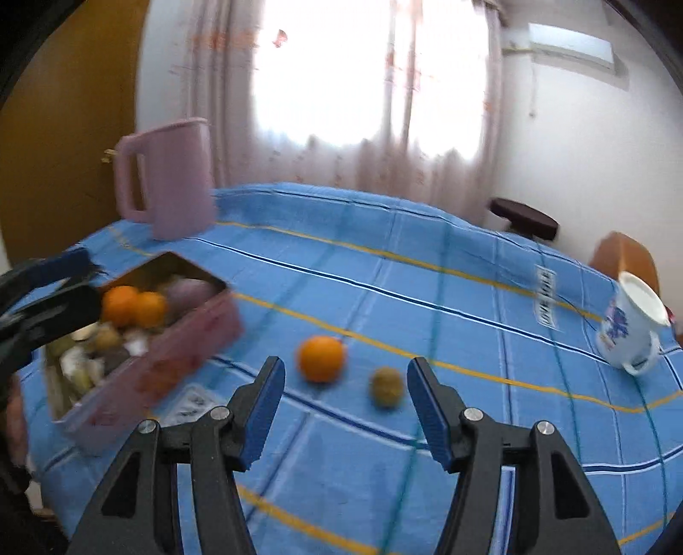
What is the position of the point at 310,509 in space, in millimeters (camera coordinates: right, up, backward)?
(-19, -123, -111)

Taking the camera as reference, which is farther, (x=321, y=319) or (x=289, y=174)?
(x=289, y=174)

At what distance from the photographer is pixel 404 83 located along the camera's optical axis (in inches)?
41.64

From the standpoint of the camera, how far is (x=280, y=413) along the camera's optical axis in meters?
0.165

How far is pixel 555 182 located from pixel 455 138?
97.8 centimetres

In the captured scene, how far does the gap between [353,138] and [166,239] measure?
1.102 m

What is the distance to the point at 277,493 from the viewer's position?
0.118 meters

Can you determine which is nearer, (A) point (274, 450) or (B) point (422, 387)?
(B) point (422, 387)

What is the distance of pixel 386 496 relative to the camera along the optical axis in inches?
4.76

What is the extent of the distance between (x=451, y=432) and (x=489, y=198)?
8.261ft

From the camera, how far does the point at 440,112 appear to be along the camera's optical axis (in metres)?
1.339

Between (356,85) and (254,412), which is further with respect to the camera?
(356,85)

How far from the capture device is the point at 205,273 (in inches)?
8.98

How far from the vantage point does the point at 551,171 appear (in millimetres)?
1508

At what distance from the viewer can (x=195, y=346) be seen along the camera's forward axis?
0.592 ft

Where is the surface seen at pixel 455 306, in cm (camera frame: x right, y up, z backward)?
(12.3, -1.4, -27.4)

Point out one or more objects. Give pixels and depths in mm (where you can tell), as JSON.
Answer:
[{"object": "mug", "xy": [632, 329]}, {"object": "small brown fruit", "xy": [386, 387], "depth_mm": 173}, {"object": "tin", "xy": [171, 342], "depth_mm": 159}, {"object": "blue cloth", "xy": [427, 299], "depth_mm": 281}]

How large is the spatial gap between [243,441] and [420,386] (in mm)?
68
